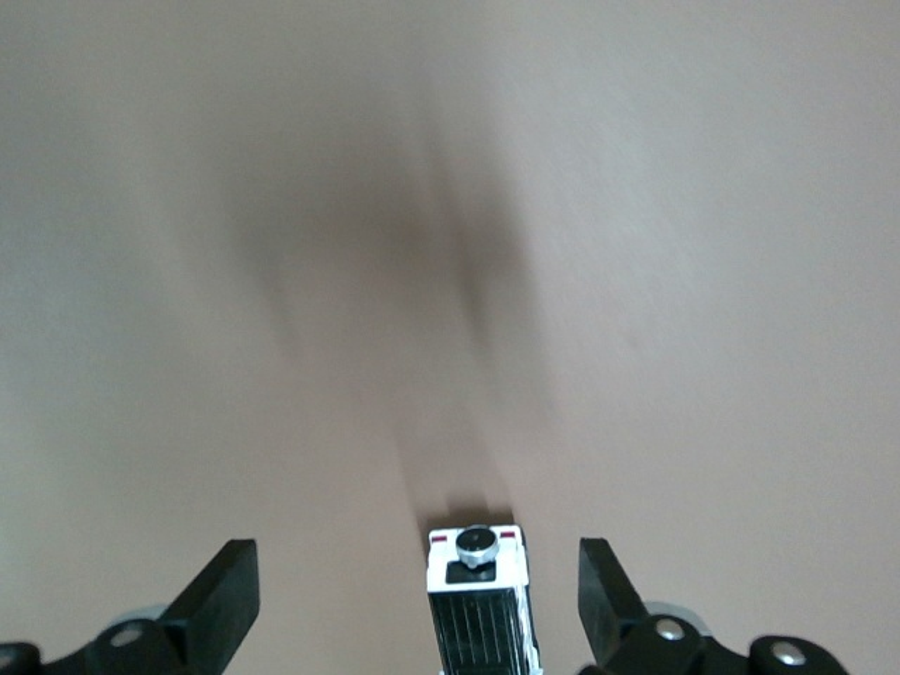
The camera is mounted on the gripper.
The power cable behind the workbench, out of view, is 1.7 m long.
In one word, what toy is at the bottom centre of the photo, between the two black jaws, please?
Jeep

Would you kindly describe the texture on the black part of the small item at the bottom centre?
It has straight, parallel ridges running along it.

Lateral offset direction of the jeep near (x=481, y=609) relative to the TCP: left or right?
right

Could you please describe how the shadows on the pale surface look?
Soft and blurry

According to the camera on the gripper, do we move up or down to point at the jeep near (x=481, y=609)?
down

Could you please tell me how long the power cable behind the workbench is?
1.7 m

